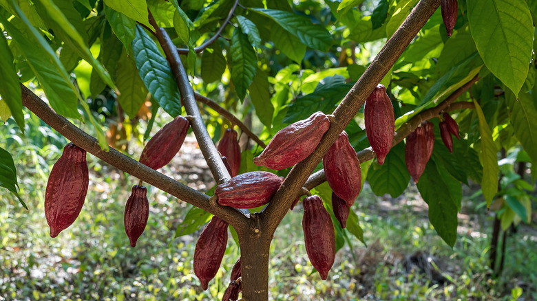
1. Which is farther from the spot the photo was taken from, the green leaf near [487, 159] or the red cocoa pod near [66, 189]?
The green leaf.
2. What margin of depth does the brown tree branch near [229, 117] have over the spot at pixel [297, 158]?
1.8ft.
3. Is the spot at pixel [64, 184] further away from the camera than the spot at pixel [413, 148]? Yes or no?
No.
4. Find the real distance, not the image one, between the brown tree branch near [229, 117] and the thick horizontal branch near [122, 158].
1.9ft.
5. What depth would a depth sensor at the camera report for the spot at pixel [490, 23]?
4.0ft.
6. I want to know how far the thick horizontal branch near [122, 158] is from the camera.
3.9ft.
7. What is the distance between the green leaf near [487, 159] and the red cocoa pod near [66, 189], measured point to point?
3.0ft.
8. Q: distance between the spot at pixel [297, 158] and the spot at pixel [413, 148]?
1.3ft.
